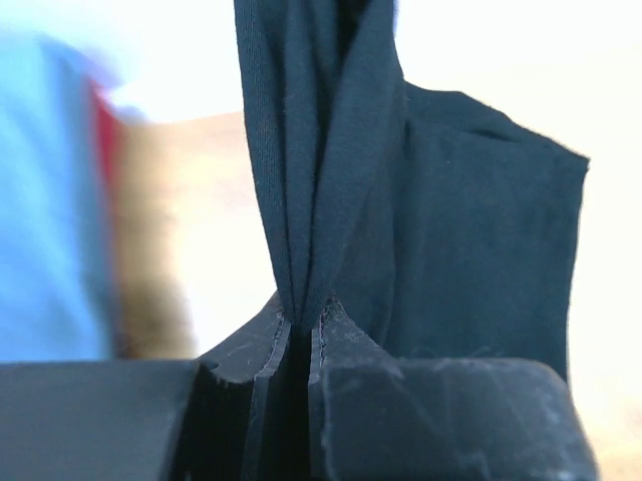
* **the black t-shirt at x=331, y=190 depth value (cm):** 13.5
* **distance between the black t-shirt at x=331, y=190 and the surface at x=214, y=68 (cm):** 18.2
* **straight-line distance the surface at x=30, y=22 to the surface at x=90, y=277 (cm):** 13.5
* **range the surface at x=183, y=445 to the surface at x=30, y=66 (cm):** 24.6
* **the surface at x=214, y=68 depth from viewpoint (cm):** 26.5
